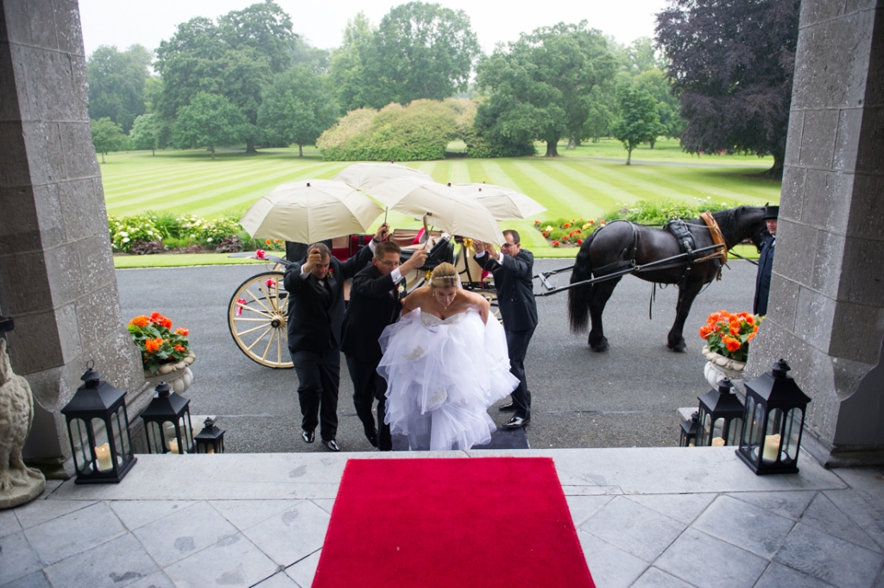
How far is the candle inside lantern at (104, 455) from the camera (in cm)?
378.7
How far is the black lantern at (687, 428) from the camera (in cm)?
484.0
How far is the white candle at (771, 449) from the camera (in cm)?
377.3
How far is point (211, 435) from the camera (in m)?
4.539
